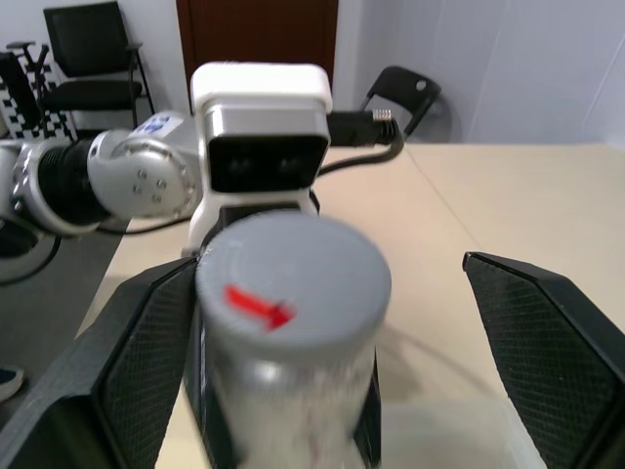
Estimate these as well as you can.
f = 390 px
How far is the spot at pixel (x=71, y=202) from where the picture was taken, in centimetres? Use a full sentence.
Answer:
The image puts the spot at pixel (x=71, y=202) at a depth of 24.0 centimeters.
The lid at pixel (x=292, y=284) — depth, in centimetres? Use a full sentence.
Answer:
The estimated depth of the lid at pixel (x=292, y=284) from the camera is 8.0 centimeters.
